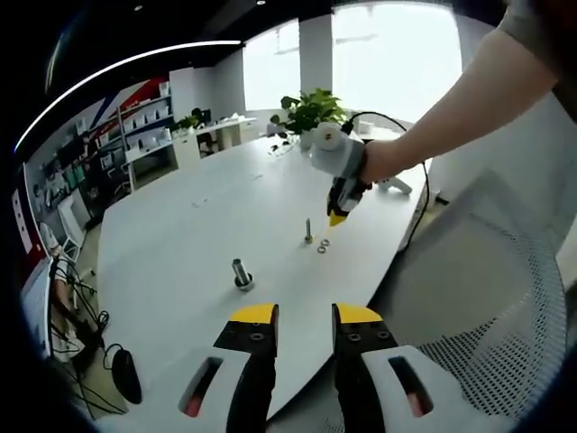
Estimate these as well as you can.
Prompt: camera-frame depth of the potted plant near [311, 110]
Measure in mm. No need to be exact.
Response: about 873 millimetres

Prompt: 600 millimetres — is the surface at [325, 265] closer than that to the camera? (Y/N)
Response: Y

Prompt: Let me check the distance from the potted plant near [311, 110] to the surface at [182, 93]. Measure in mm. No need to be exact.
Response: about 5320 millimetres

